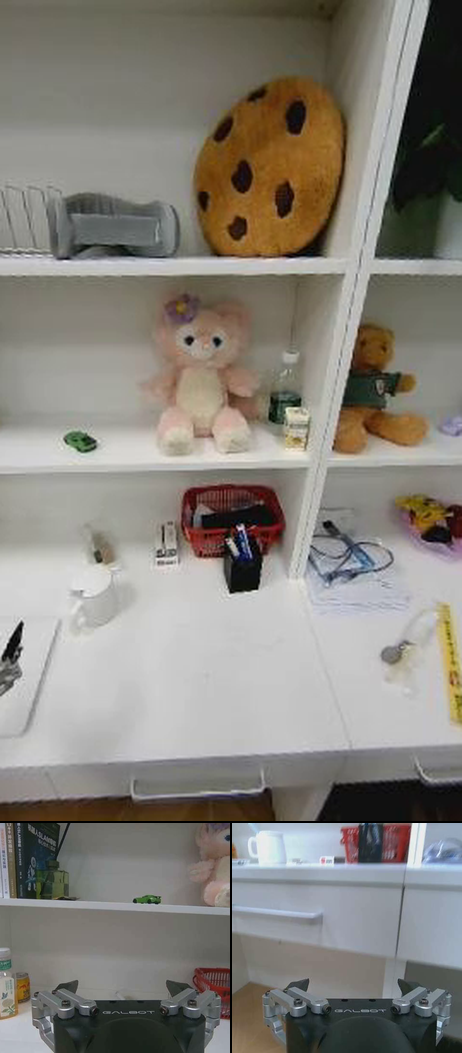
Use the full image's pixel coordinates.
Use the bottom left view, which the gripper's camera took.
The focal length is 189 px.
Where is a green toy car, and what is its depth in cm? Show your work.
Location: (147, 898)
Edges: (134, 898), (161, 899)
Size in pixels = sqrt((161 - 134)^2 + (899 - 898)^2) = 27 px
Actual size ≈ 7.7 cm
Distance from the camera = focal length * actual size / size in pixels = 189 * 7.7 / 27 = 53.9 cm
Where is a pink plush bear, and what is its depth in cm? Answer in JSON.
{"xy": [229, 866], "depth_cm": 53.8}
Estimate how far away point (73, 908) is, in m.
0.469
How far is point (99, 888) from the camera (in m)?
0.691
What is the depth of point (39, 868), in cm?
57.5
